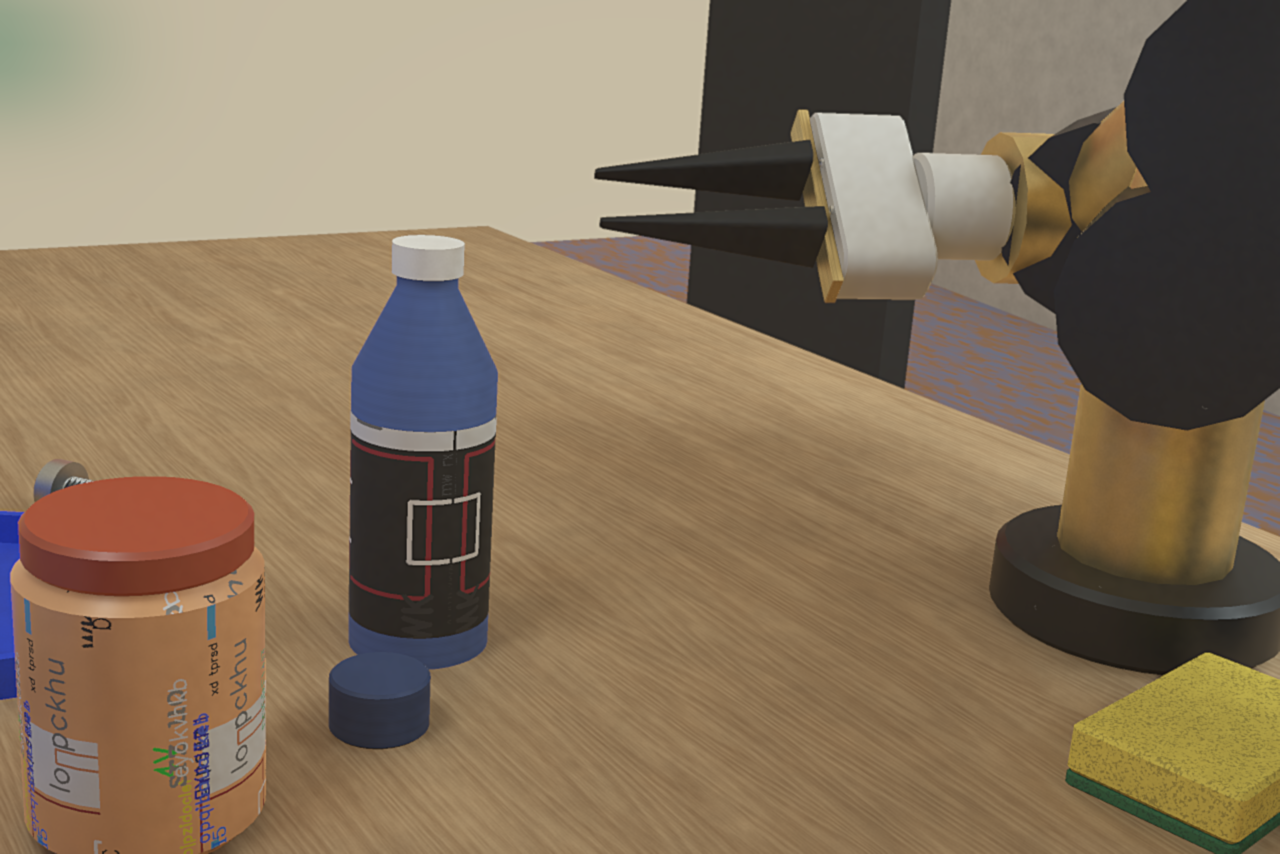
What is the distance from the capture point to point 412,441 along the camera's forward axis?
2.152 feet

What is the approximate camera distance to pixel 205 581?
1.680 feet

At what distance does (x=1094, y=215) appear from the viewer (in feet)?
2.721

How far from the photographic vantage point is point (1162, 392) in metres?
0.705

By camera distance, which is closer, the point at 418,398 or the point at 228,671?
the point at 228,671

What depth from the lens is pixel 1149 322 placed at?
0.699 metres

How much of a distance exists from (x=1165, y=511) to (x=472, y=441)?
32.4 centimetres

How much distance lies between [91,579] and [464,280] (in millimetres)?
948

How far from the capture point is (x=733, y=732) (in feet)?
2.142

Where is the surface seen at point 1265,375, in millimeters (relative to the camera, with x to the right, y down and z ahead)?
(271, -22, 687)

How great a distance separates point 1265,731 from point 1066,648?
0.128 m

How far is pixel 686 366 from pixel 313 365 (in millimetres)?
276

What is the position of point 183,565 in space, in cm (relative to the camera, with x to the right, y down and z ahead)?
(-14.6, 4.4, 50.5)

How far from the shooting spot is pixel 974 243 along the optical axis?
86.7 centimetres

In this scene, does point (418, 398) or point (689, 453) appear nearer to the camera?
point (418, 398)

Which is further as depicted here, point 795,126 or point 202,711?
point 795,126

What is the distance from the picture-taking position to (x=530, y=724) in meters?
0.648
